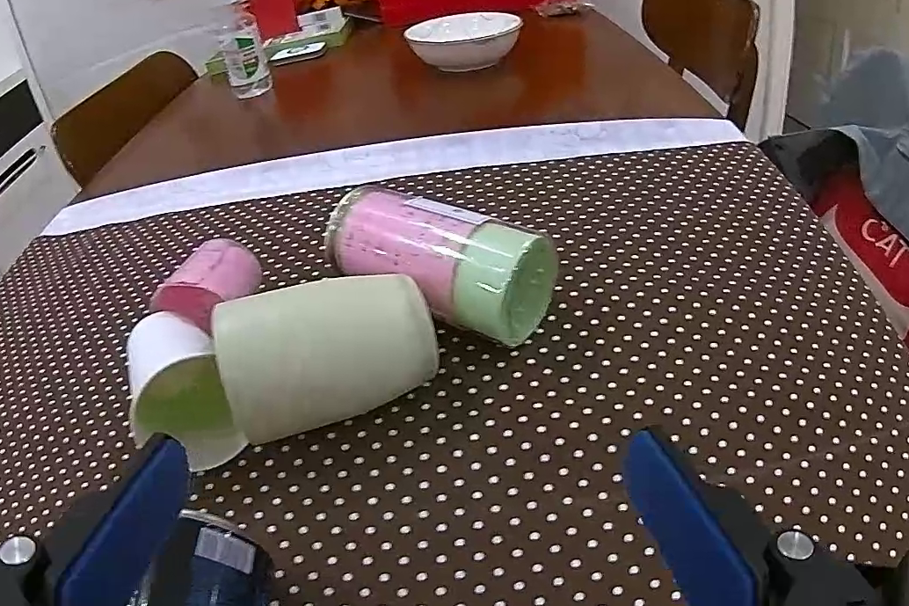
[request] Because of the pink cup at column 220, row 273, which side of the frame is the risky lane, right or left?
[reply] left
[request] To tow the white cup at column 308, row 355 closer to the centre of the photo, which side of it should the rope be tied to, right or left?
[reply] right
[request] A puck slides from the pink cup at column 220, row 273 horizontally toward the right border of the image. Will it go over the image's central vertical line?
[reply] yes
